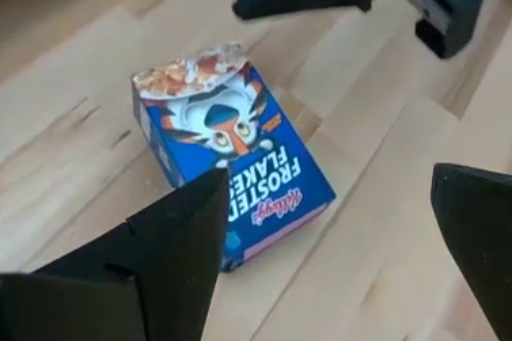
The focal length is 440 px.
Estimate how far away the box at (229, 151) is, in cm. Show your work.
Physical span: about 11.9 cm
Opposite edges: (174, 62), (282, 236)
Span in pixels = sqrt((282 - 174)^2 + (236 - 62)^2) = 205 px
Distance from the camera = focal length * physical span / span in pixels = 440 * 11.9 / 205 = 25.5 cm
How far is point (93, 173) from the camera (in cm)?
26.5
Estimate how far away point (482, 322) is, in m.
0.281
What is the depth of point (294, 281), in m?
0.263
